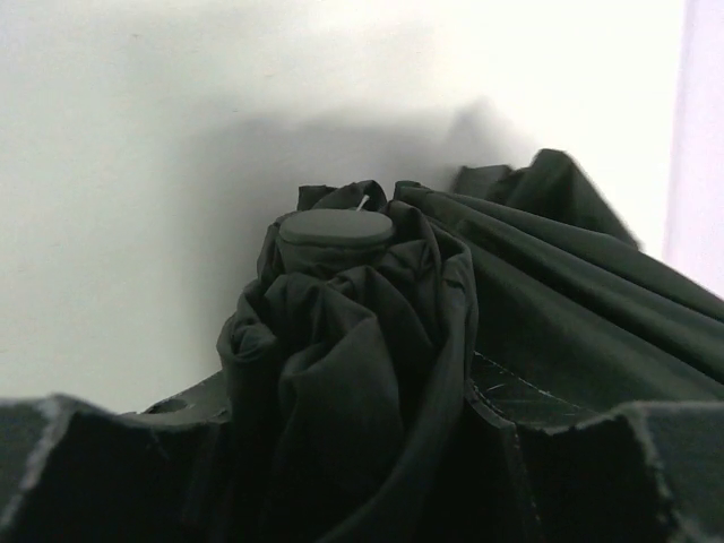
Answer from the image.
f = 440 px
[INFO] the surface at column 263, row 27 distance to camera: 12.5 centimetres
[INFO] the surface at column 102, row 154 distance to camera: 10.3 centimetres
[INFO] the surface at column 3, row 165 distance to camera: 9.0 centimetres
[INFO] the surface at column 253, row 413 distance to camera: 7.0 centimetres
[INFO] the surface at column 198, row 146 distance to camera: 11.9 centimetres
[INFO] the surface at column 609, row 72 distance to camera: 32.1 centimetres
